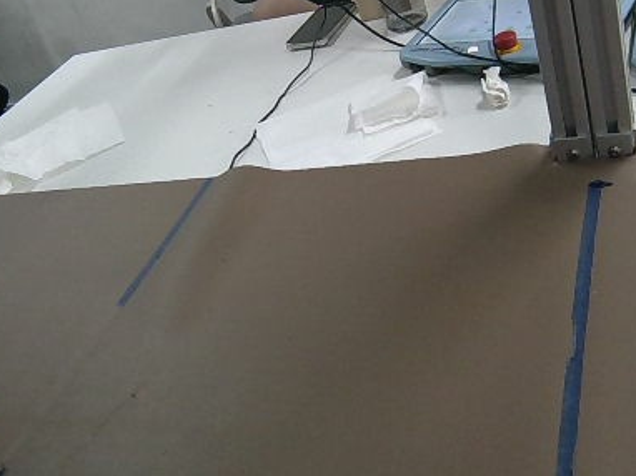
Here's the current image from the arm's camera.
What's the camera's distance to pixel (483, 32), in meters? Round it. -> ~1.06 meters
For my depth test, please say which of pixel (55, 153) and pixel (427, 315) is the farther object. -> pixel (55, 153)
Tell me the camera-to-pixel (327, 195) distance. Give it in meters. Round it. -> ~0.73 meters
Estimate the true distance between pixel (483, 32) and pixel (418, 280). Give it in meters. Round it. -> ~0.59 meters
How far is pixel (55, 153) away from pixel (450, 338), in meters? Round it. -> ~0.94 meters
